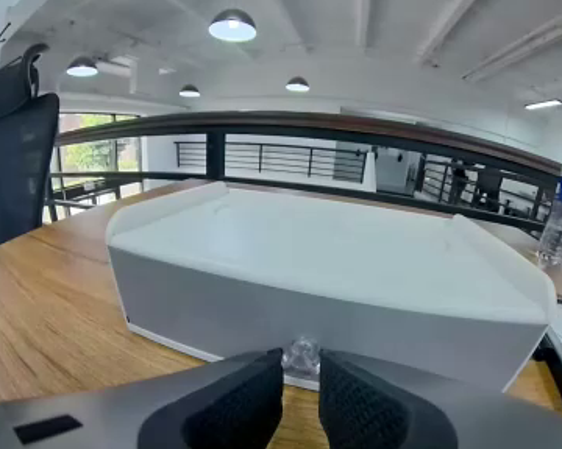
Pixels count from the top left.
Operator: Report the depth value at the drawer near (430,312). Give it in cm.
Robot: 9.2
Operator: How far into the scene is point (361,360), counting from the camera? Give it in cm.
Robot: 8.0
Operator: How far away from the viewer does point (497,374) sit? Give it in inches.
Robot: 3.4
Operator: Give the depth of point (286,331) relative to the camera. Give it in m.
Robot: 0.115
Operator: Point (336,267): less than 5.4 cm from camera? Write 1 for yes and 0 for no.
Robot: 0
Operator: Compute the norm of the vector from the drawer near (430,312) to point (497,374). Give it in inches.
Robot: 2.8
